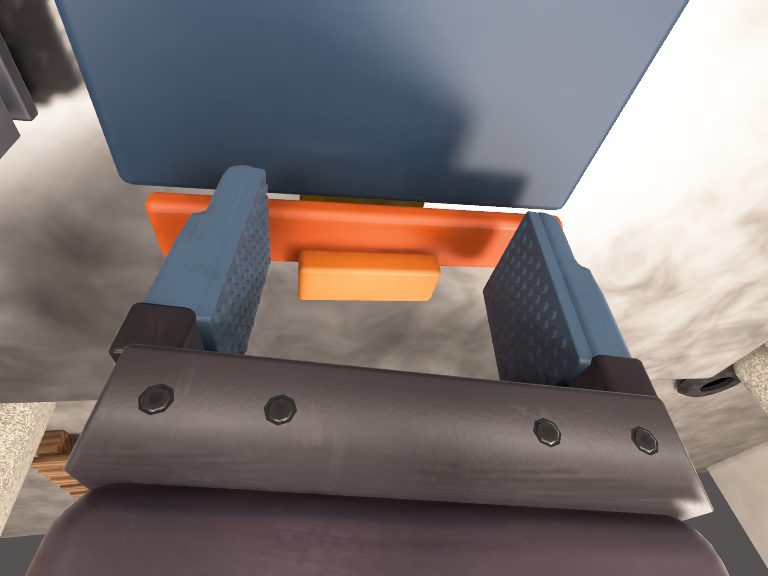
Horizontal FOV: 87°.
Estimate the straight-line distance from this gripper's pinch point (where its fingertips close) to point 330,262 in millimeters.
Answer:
22

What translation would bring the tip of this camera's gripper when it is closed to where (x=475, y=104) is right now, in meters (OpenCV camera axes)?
(0.028, -0.043, 0.000)

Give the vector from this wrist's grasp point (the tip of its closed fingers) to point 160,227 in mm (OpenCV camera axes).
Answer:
(-71, -2, -6)

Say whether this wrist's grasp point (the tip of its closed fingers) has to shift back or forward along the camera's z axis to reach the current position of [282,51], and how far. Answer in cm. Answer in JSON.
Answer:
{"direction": "back", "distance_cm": 1.8}

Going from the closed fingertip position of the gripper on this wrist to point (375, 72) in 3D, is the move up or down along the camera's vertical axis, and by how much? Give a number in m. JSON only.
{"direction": "up", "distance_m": 0.047}

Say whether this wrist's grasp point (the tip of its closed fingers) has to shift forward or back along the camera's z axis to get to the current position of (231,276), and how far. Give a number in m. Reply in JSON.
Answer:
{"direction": "back", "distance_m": 0.041}

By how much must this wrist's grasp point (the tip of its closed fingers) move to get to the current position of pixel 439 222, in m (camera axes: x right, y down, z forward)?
(0.017, -0.006, 0.007)

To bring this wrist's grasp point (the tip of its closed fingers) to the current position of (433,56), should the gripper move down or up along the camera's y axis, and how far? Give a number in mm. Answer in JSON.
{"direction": "up", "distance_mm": 51}

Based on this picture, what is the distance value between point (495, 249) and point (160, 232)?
0.374 ft

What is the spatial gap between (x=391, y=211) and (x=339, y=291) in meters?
0.034

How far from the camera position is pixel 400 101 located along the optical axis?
5.00 inches

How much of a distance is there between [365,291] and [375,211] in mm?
30

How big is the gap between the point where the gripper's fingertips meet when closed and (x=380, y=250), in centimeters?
1.4

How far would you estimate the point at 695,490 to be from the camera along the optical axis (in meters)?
0.065

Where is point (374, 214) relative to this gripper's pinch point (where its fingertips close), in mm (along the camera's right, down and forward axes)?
(-5, -8, 2)

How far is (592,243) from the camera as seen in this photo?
0.988 feet

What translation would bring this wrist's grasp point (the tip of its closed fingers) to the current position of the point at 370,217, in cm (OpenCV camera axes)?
(-0.6, -0.7, 0.2)

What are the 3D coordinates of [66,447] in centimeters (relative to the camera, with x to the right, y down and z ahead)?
(-173.2, 87.0, 221.1)

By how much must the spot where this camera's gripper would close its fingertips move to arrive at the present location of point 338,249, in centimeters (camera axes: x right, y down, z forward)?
(-1.8, 0.3, 1.1)

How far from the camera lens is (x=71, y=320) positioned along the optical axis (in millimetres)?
295
